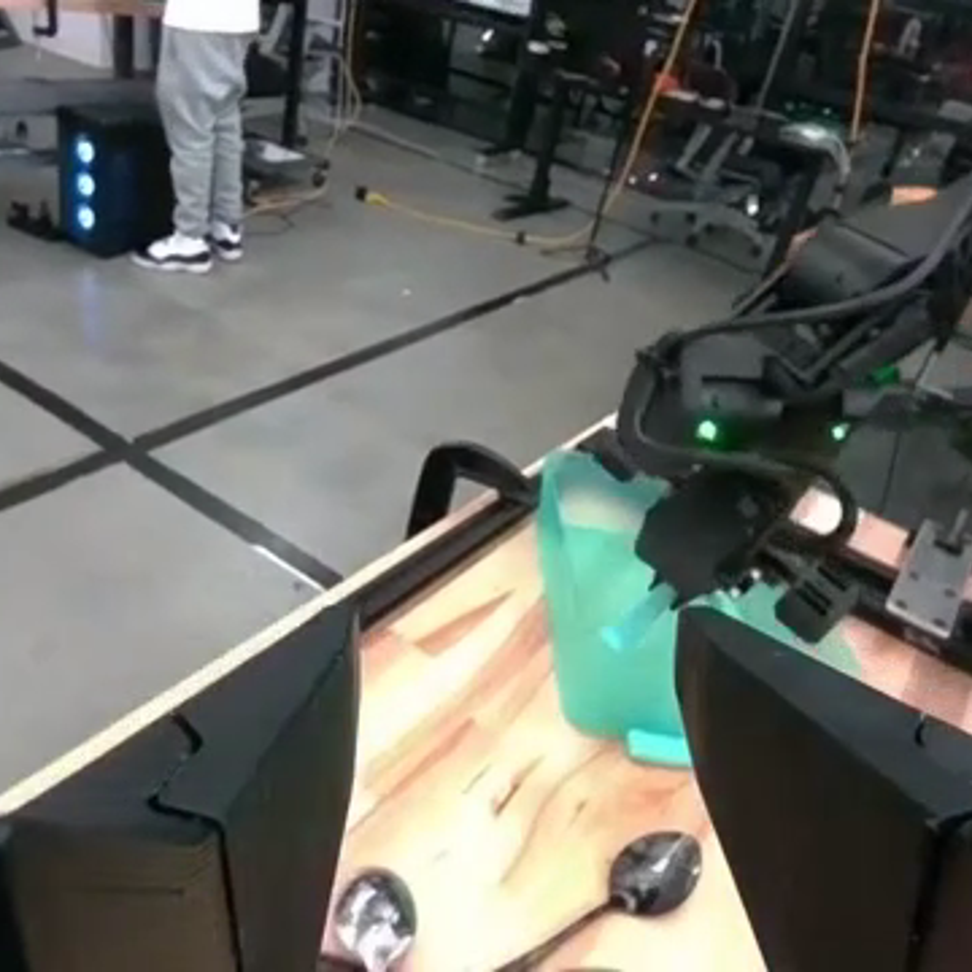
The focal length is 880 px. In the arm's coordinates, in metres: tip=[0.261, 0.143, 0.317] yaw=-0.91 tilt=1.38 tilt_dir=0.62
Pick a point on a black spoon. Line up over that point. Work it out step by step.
Black spoon: pixel (654, 868)
Where the gripper would land: below the picture
Gap right in the picture ≈ 0.163 m
Gap up in the picture ≈ 0.206 m
Picture right, in the arm's axes = (cos(yaw), sin(yaw)) = (cos(-0.91), sin(-0.91)) = (0.614, -0.790)
Picture up, in the arm's axes = (-sin(yaw), cos(yaw)) = (0.790, 0.614)
Move = gap right * picture right + gap up * picture up = 0.163 * (0.614, -0.790) + 0.206 * (0.790, 0.614) = (0.263, -0.002) m
New position = tip + move = (0.261, 0.143) + (0.263, -0.002) = (0.524, 0.141) m
Length of the move = sqrt(0.263^2 + (-0.002)^2) = 0.263 m
Already lined up (within 0.02 m)? 0.263 >= 0.02, so no
